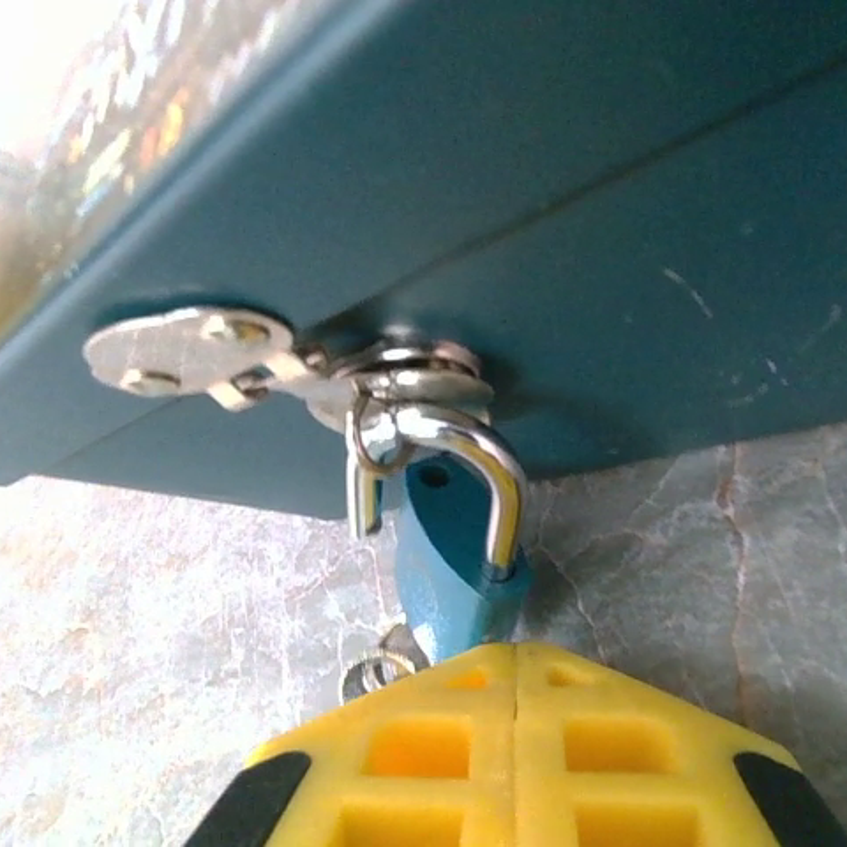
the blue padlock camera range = 92 mm.
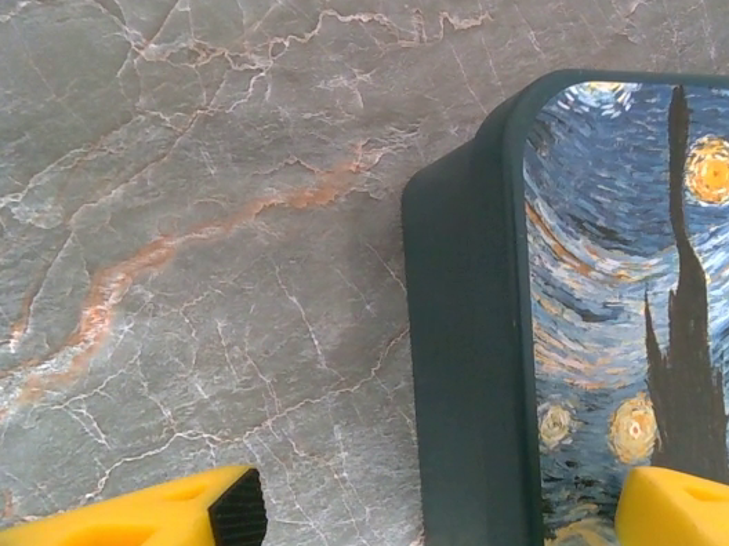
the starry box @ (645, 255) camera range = 97 mm.
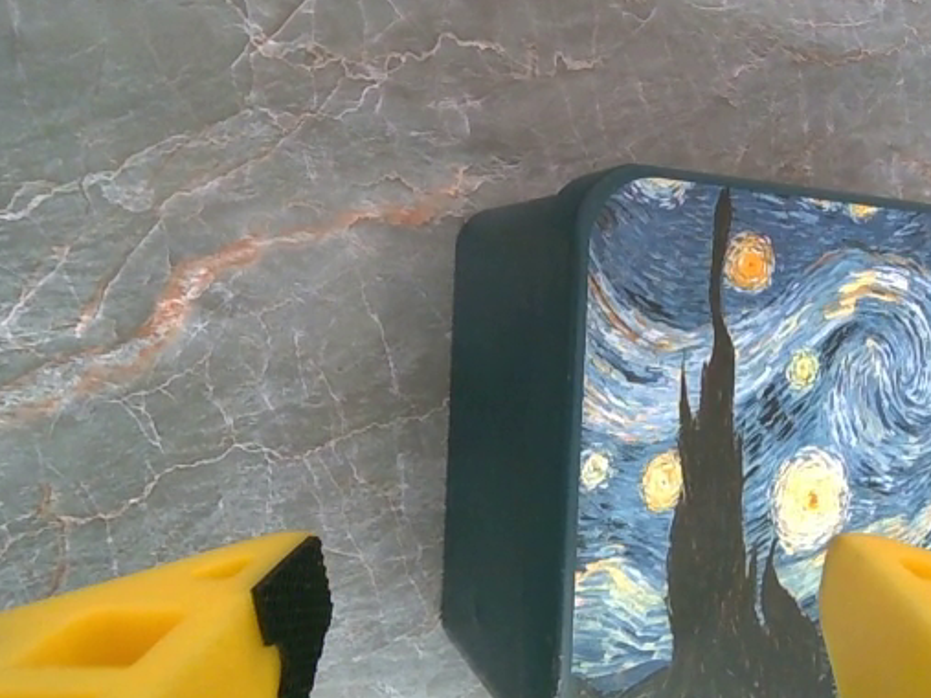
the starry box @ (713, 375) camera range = 144 mm.
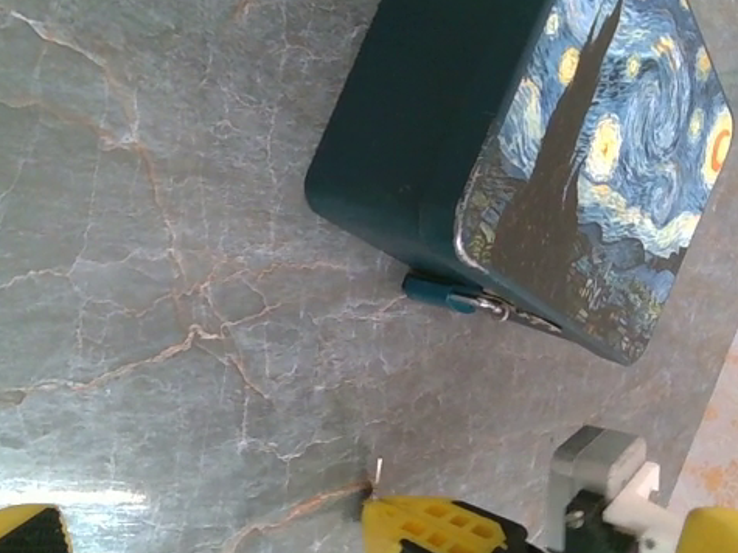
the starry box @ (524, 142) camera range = 180 mm.
